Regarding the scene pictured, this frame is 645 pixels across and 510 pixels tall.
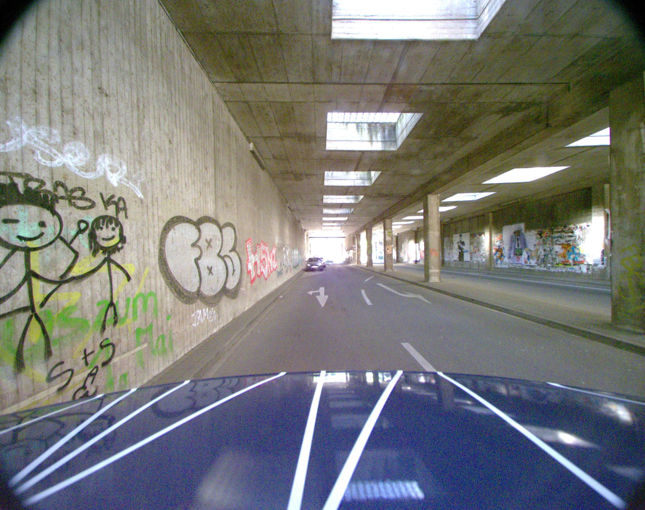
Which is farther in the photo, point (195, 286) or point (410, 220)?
point (410, 220)

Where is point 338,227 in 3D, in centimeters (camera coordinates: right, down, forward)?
(180, -365, 2768)

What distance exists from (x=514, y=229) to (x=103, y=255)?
67.0 feet

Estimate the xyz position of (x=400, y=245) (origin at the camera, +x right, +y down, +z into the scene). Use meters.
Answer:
(13.05, -2.09, 38.47)

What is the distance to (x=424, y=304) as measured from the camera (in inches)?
281

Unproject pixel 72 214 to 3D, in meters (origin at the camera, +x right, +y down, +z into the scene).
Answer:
(-2.16, -0.37, 1.95)

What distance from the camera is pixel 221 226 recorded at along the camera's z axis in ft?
15.7

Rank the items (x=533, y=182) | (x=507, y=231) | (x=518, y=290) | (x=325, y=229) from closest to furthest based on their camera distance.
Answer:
1. (x=518, y=290)
2. (x=533, y=182)
3. (x=507, y=231)
4. (x=325, y=229)

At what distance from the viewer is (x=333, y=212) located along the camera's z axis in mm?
18612

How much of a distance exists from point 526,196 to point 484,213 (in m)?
4.29

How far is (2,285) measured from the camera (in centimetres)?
150

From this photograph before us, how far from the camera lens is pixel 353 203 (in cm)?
1486

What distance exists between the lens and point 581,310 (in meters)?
6.00

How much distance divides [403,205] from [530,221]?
8.39 metres

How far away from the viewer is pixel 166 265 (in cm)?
313

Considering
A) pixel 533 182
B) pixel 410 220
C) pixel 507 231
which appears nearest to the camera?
pixel 533 182

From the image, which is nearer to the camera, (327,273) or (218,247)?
(218,247)

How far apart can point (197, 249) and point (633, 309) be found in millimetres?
7204

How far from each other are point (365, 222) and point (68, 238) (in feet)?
72.5

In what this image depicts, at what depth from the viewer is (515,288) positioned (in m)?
9.80

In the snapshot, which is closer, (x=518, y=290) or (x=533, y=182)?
(x=518, y=290)

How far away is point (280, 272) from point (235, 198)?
6.40 meters

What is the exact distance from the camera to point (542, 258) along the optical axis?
1370cm
